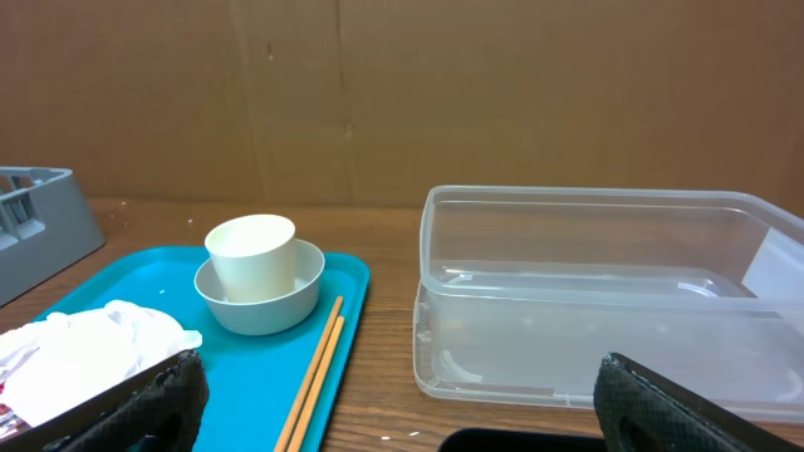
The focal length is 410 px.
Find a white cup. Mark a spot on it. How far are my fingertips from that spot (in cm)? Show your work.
Where the fingertips would meet: at (397, 373), depth ≈ 9.5 cm
White cup: at (249, 244), depth ≈ 34.9 cm
Ahead = object depth − fingertip depth = 34.9 − 9.5 = 25.4 cm
Right of the fingertips ≈ -12.7 cm
Down from the fingertips ≈ -1.8 cm
Straight-line distance = √(ahead² + right² + down²) = √(25.4² + (-12.7)² + (-1.8)²) = 28.5 cm
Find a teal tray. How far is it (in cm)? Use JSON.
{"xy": [255, 365], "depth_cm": 34.1}
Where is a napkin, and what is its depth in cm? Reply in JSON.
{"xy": [73, 353], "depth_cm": 30.2}
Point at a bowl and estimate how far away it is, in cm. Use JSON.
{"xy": [269, 315], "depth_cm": 35.0}
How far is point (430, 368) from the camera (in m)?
0.336
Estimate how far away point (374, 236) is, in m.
0.553
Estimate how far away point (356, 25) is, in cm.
52.7
